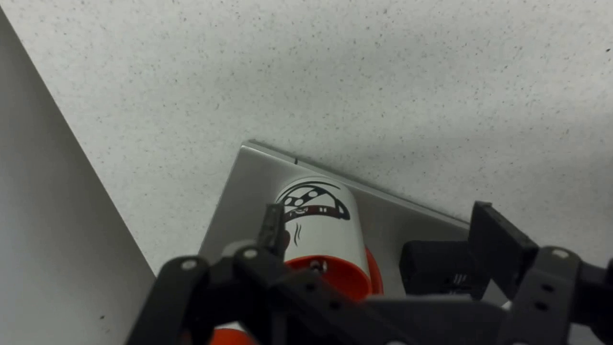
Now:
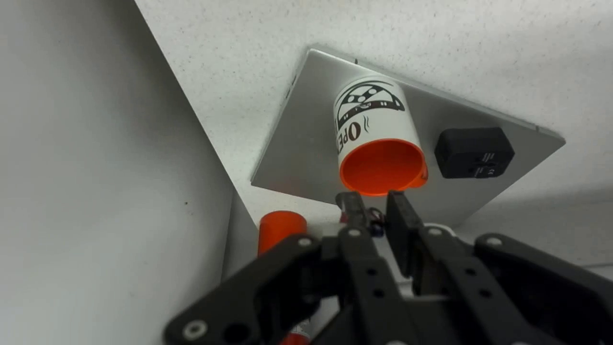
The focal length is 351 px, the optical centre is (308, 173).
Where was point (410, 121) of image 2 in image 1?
[357, 233]
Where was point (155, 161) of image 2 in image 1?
[64, 265]
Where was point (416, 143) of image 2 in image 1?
[360, 262]
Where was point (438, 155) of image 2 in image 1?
[402, 272]
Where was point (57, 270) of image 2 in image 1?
out of view
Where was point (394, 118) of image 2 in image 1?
[333, 229]
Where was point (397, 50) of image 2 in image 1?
[344, 150]
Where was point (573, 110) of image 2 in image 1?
[556, 224]
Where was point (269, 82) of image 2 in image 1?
[202, 179]
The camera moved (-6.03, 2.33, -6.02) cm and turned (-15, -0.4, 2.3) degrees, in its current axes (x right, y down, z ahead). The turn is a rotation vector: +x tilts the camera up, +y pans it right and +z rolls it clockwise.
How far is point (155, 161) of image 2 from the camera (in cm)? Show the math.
Same point in image 1: (64, 265)
Lens distortion: small
Corrected for the turn = (64, 265) rotated by (15, 0.4, -2.3) degrees = (78, 180)
Parallax in x = 78 − 155 = -77 px
Pixels from centre = 78 − 308 = -230 px
Depth = (focal length × move right − pixels from centre × move ahead) ÷ parallax = (351 × (-6.03) − (-230) × (-6.02)) ÷ (-77) = (-2116.53 − 1384.6) ÷ (-77) = -3501.13 ÷ (-77) = 45.5 cm
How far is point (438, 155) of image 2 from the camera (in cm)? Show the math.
Same point in image 1: (402, 272)
Lens distortion: small
Corrected for the turn = (402, 272) rotated by (15, 0.4, -2.3) degrees = (403, 174)
Parallax in x = 403 − 438 = -35 px
Pixels from centre = 403 − 308 = 95 px
Depth = (focal length × move right − pixels from centre × move ahead) ÷ parallax = (351 × (-6.03) − 95 × (-6.02)) ÷ (-35) = (-2116.53 − (-571.9)) ÷ (-35) = -1544.63 ÷ (-35) = 44.1 cm
